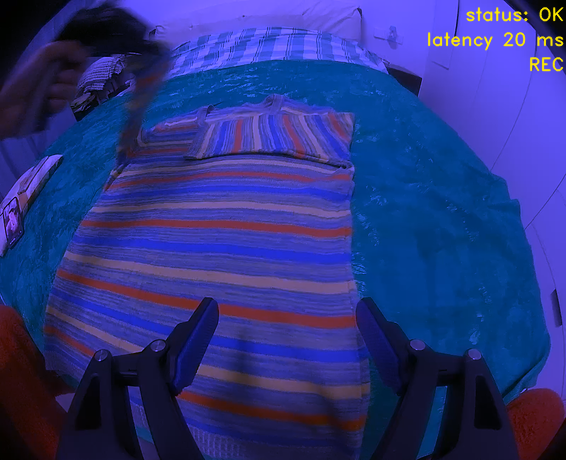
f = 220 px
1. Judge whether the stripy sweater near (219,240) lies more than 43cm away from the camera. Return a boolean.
false
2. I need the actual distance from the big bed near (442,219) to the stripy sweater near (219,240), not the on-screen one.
roughly 24.9cm
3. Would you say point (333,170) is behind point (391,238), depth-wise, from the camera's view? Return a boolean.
true
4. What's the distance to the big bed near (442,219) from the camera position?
roughly 20.8cm
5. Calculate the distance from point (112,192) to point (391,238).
roughly 38.9cm
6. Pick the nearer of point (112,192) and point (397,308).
point (397,308)
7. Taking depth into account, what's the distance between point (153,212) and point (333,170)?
roughly 22.6cm
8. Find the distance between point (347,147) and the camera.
roughly 28.1cm
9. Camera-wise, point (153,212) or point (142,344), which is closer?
point (142,344)
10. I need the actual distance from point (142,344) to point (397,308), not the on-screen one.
roughly 21.9cm
